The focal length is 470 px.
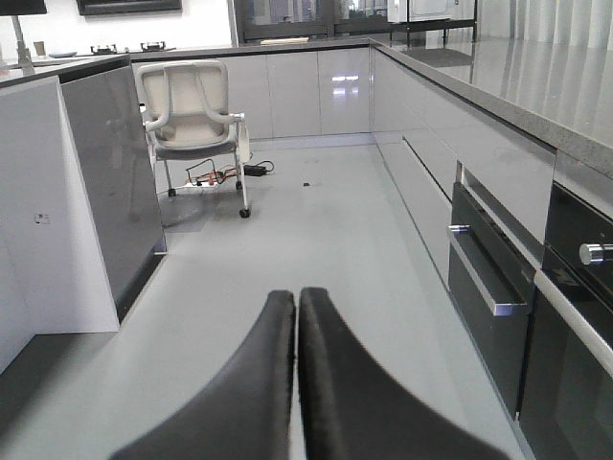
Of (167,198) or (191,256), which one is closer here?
(191,256)

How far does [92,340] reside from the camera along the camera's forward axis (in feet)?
5.578

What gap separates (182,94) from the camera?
2376 mm

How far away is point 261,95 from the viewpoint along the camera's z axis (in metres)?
3.801

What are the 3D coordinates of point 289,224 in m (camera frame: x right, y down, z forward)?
(-0.026, 0.076, 2.526)

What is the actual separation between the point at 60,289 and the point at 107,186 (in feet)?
1.314

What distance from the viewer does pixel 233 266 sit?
6.977 ft

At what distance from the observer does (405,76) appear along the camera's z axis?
2.140m

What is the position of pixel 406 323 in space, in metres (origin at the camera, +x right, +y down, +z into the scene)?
(0.390, 0.393, 1.655)

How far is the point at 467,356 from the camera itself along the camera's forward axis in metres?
1.472

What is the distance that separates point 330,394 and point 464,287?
4.953 feet

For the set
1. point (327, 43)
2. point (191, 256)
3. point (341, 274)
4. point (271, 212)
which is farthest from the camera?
point (327, 43)

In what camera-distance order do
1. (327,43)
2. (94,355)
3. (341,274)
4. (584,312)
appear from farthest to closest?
1. (327,43)
2. (341,274)
3. (94,355)
4. (584,312)

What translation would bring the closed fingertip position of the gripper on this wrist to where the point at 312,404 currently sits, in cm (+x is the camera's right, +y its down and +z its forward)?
(0.3, 0.7, -2.9)

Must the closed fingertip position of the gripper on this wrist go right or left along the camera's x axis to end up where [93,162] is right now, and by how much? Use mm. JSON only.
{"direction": "left", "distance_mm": 686}

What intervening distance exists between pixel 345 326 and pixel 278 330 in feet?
0.045

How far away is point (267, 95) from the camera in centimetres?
379.8

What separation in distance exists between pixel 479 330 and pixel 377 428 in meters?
1.416

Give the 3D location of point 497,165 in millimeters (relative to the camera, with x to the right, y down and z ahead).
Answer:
(461, -103, 1081)

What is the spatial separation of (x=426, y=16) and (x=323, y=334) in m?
2.718

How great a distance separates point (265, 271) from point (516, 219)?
4.085ft

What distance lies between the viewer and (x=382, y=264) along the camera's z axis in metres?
2.045

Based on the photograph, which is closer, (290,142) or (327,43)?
(327,43)

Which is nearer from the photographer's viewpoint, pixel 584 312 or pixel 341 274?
pixel 584 312

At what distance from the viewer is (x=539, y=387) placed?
0.960 meters

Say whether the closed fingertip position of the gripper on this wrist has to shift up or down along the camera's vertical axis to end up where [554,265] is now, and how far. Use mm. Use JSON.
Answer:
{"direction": "down", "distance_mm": 68}

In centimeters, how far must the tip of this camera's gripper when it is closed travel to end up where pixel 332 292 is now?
177.6
